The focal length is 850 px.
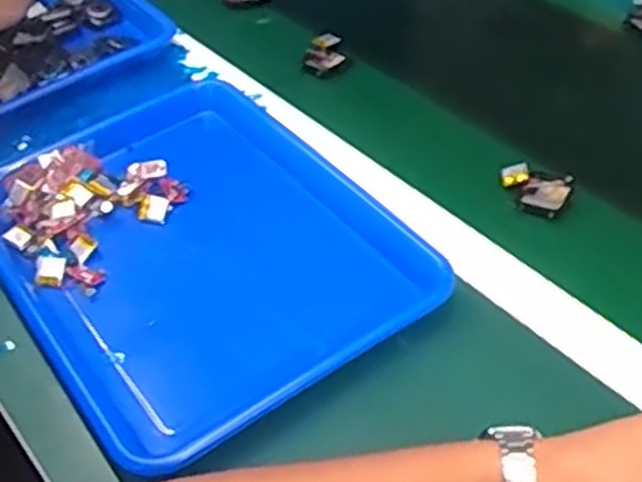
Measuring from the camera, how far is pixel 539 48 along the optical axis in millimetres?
1388

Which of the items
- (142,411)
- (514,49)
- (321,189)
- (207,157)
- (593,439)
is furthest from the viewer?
(514,49)

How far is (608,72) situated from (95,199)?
3.246ft

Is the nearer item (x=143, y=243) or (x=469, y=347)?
(x=469, y=347)

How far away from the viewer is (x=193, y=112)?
72.9 centimetres

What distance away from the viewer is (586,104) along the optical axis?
1424mm

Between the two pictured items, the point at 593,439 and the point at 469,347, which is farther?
the point at 469,347

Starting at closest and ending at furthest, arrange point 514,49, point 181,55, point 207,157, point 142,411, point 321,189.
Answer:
point 142,411
point 321,189
point 207,157
point 181,55
point 514,49

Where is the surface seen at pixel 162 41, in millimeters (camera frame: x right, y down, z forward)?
(-148, -186, 792)

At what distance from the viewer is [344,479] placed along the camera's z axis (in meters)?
0.418

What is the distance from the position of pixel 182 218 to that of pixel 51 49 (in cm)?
26.7

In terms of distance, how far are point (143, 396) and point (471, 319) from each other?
8.55 inches

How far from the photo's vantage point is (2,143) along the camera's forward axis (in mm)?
730

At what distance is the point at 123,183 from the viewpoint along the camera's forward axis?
0.654m

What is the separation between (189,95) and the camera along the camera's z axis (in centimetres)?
72.7

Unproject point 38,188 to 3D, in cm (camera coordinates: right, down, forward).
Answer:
(-22.0, -4.1, 65.9)

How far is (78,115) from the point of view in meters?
0.755

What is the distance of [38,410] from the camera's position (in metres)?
0.535

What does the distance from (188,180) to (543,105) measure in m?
0.923

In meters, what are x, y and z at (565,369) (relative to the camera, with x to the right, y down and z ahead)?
(0.159, 0.084, 0.563)

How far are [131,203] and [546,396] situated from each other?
333 millimetres

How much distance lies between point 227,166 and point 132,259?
0.363 ft

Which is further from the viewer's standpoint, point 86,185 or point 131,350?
point 86,185
